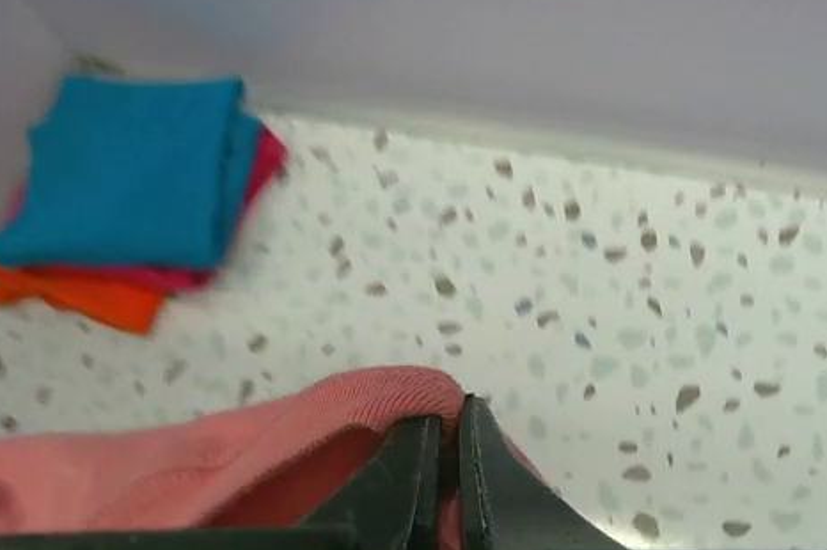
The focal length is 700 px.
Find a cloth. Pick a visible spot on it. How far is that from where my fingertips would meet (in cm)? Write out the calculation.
Where the fingertips would meet: pixel (449, 411), depth ≈ 14.9 cm
Cloth: pixel (141, 164), depth ≈ 63.0 cm
Forward = object depth − fingertip depth = 63.0 − 14.9 = 48.1 cm
Right of the fingertips ≈ -28.5 cm
Down from the fingertips ≈ -16.6 cm
Straight-line distance = √(forward² + right² + down²) = √(48.1² + (-28.5)² + (-16.6)²) = 58.3 cm
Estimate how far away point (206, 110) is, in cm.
65.5
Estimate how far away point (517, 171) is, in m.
0.635
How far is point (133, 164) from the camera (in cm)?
63.2
